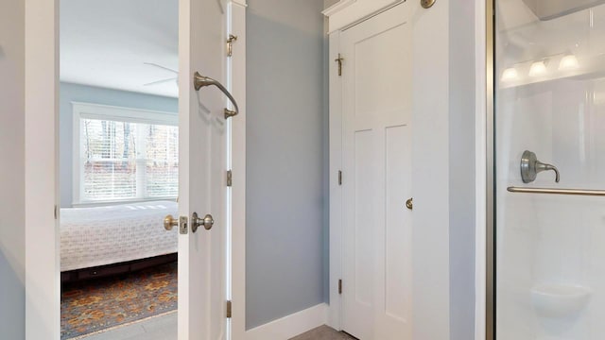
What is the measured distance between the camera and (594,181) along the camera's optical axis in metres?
1.57

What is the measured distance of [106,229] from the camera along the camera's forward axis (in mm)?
2947

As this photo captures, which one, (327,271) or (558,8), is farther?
(327,271)

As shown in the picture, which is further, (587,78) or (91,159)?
(91,159)

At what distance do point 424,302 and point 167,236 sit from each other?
292 cm

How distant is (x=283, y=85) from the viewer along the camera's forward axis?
2006 mm

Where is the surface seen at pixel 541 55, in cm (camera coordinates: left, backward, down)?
(-127, -161, -61)

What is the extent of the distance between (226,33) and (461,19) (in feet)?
3.72

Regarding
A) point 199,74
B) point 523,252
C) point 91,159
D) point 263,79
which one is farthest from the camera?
point 91,159

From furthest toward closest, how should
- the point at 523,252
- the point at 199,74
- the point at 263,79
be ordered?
the point at 263,79 → the point at 523,252 → the point at 199,74

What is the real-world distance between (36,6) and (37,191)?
1.97 feet

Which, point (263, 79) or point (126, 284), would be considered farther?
point (126, 284)

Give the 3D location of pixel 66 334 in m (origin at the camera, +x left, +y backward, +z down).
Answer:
(1.62, -2.07, 1.13)

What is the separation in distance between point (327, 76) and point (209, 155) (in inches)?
49.7

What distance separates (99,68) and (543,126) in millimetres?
4694

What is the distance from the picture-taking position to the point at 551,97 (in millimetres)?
1645

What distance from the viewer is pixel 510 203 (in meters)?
1.42

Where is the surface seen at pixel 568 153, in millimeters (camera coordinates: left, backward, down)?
(-1443, -1630, -90)

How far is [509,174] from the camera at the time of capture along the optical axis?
1.39 meters

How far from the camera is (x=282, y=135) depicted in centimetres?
201

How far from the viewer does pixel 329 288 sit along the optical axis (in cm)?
218

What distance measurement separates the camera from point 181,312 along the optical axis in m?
0.96

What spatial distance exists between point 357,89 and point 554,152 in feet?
3.81
